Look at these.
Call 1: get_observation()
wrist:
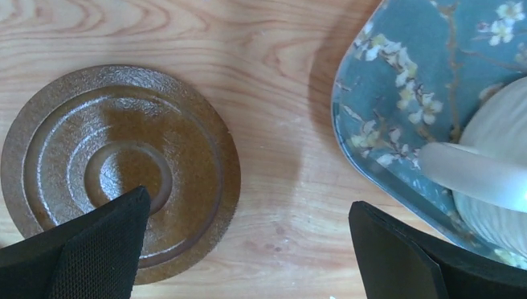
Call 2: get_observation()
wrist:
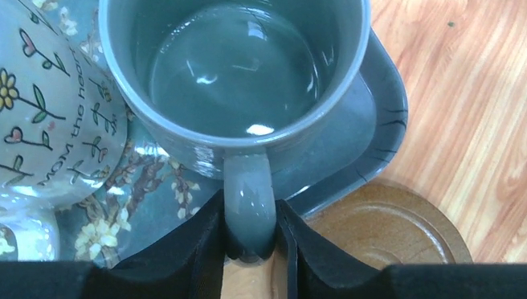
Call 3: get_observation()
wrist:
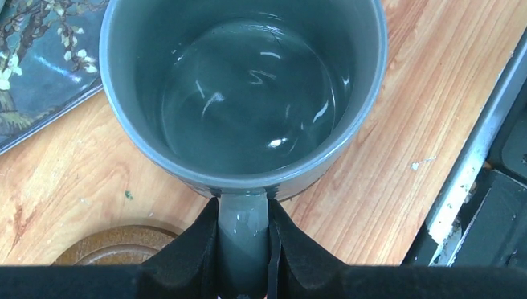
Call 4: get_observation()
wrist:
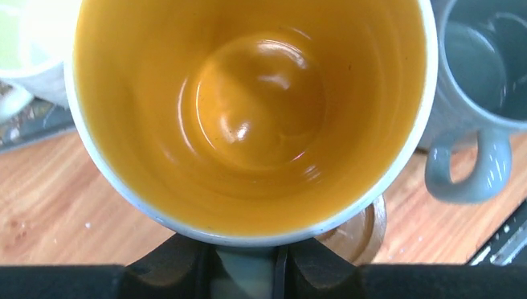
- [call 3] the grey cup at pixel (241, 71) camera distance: 0.16 m.
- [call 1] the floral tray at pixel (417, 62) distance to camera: 0.19 m.
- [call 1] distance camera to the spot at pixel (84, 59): 0.16 m.
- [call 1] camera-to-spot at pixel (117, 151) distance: 0.17 m.
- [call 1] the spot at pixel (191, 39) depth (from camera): 0.17 m.
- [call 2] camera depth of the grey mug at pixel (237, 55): 0.18 m.
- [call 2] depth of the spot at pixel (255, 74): 0.18 m.
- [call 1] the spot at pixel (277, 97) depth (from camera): 0.18 m.
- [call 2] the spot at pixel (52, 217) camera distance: 0.15 m.
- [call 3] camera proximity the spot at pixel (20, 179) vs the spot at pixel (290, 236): The spot at pixel (290, 236).
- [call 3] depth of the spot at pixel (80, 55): 0.20 m.
